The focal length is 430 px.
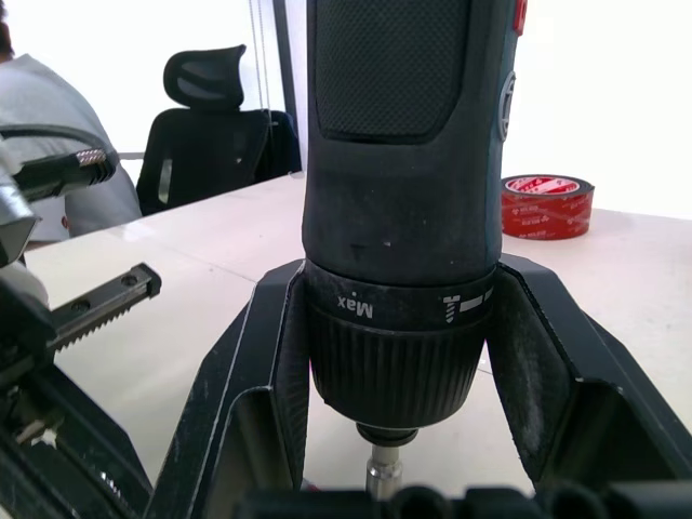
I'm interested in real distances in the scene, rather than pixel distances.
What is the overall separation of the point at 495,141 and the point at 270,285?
0.046 metres

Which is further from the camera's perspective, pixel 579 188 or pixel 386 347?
pixel 579 188

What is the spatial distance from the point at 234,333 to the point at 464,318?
0.129ft

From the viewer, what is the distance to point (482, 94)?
6.4 centimetres

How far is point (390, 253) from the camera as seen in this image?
0.071 m

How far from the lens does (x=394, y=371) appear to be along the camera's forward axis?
0.077m

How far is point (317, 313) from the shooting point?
3.17 inches

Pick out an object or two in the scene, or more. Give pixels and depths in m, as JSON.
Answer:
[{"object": "red tape roll", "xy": [546, 207], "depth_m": 0.455}, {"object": "electric screwdriver", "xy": [400, 325], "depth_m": 0.073}]

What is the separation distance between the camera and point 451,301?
0.073 m

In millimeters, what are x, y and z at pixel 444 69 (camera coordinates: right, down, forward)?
(14, -27, 62)

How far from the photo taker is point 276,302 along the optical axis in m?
0.075

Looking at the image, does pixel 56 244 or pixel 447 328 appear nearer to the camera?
pixel 447 328

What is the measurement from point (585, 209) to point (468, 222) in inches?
18.19

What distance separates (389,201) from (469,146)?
0.59 inches

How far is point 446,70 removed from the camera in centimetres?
6.2

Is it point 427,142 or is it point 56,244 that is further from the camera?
point 56,244

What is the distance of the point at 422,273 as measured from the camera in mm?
71

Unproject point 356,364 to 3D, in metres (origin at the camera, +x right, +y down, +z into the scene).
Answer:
(0.002, 0.020, 0.079)
